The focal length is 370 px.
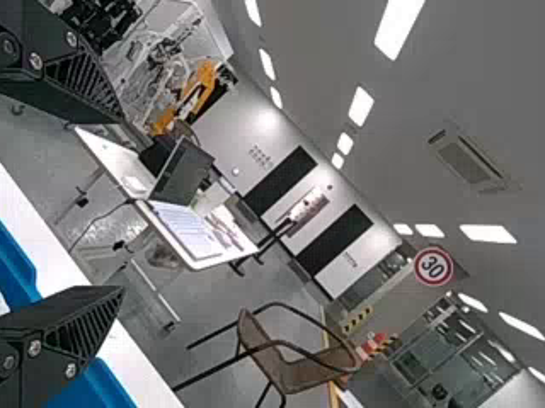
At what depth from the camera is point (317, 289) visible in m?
9.28

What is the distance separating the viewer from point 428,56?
3231 millimetres

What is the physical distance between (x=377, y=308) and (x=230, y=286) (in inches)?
183.71

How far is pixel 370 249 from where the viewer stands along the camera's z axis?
939.5 centimetres

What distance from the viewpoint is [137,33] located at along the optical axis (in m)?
4.63

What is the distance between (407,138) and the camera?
4847 millimetres

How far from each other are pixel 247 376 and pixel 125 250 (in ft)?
5.75

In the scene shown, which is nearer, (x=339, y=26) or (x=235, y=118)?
(x=339, y=26)

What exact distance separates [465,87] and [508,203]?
1568mm

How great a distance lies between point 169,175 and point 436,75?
2.98 meters

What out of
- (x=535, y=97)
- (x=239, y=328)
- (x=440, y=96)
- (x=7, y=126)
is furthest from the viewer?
(x=440, y=96)

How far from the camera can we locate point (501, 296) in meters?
6.50

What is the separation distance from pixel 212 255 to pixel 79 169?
6.704ft

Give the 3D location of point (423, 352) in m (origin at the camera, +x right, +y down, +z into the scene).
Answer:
(3.650, 3.636, 9.208)

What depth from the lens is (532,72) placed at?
2.48 metres

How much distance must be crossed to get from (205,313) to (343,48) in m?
3.37

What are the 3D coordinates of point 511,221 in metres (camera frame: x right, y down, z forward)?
(2.662, 0.200, 4.267)

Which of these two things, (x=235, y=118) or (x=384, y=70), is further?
(x=235, y=118)

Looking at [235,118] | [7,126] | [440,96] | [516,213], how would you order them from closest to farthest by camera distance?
[7,126]
[440,96]
[516,213]
[235,118]

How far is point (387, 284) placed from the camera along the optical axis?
777.7 cm

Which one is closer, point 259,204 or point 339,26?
point 339,26

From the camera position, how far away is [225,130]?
28.495 feet

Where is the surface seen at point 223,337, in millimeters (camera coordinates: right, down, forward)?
(-367, 999, 2745)
